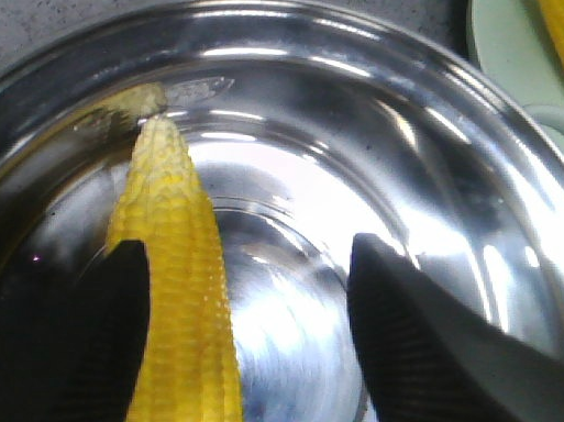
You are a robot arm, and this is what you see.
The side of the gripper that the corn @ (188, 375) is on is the left.
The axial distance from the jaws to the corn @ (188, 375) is 3.2cm.
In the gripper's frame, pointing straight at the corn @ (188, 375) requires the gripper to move down.
